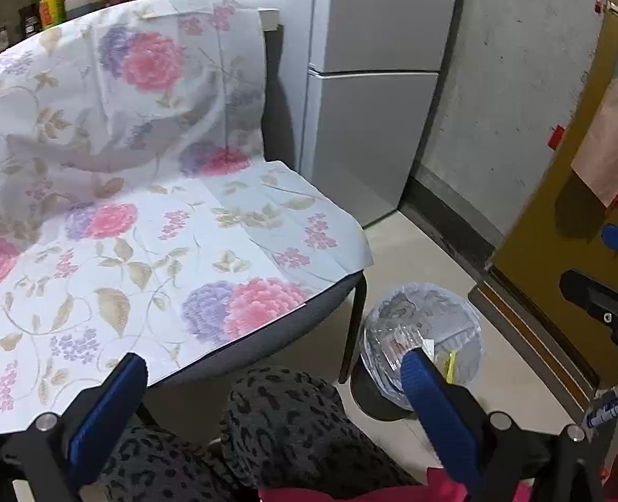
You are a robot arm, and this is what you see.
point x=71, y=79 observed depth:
33 centimeters.
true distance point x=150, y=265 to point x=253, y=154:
34 centimeters.
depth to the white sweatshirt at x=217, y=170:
White sweatshirt not found.
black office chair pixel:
Black office chair not found.
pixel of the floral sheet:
x=95, y=170
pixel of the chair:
x=259, y=344
